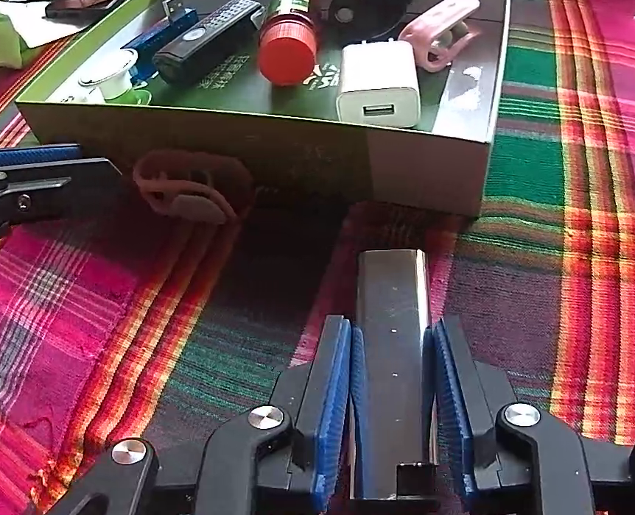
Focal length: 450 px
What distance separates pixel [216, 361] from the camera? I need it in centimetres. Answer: The depth is 13.8 centimetres.
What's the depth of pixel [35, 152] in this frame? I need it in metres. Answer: Approximately 0.161 metres.
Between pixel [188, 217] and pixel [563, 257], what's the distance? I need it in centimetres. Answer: Just about 13.6 centimetres.
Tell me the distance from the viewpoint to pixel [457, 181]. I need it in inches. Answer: Estimated at 5.4 inches.
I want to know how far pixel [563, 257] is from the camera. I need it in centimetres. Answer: 13.4 centimetres, roughly.
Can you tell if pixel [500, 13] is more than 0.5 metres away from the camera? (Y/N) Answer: N
